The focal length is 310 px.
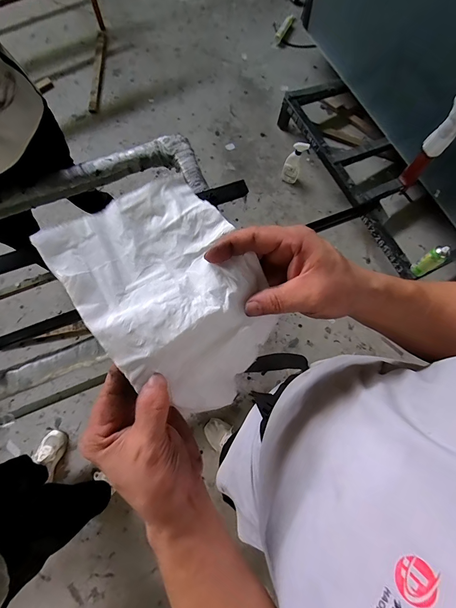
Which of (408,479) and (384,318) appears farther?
(384,318)

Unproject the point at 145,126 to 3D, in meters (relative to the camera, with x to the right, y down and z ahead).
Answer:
(-0.501, -1.073, 1.848)

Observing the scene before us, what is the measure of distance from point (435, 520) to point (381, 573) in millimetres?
47

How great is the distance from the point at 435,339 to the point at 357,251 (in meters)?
1.356

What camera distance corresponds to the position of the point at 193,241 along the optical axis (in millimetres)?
290

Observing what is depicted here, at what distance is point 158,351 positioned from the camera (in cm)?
25.0

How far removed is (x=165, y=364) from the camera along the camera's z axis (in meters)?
0.257

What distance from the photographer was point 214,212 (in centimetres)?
29.4

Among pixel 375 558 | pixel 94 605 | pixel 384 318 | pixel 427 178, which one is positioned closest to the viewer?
pixel 375 558

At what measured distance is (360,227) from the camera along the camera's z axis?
154.0cm

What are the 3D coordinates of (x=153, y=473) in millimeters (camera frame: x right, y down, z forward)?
(-55, 125, 226)

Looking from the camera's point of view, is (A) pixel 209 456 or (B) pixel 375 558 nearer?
(B) pixel 375 558

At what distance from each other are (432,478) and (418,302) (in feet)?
0.588

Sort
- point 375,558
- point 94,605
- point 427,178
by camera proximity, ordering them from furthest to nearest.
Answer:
1. point 427,178
2. point 94,605
3. point 375,558

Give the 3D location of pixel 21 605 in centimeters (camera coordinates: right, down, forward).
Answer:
(-80.2, 117.2, 118.9)

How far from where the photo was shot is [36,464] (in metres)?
1.218

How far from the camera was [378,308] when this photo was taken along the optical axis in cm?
30.8

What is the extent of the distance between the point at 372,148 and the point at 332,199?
0.970ft

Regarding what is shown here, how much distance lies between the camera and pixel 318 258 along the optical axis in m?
0.268

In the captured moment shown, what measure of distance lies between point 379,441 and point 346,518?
63mm

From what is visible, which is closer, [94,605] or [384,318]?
[384,318]

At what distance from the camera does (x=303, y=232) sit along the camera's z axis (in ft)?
0.884

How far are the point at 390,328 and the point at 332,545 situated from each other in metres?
0.213
